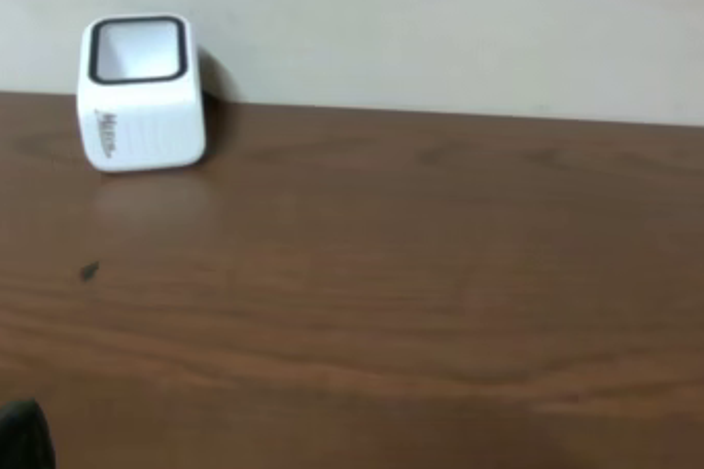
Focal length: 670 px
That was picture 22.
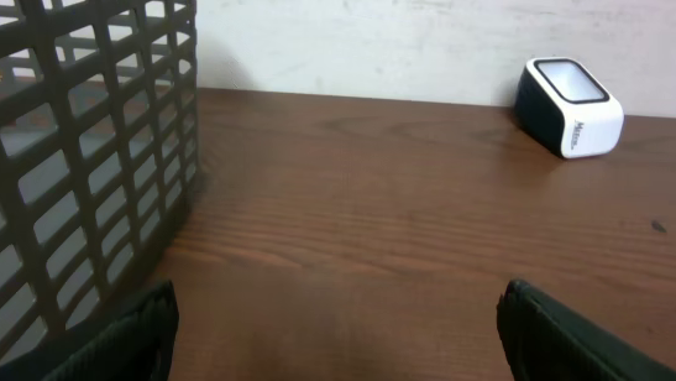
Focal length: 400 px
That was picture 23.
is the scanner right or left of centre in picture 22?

left

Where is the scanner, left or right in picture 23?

right

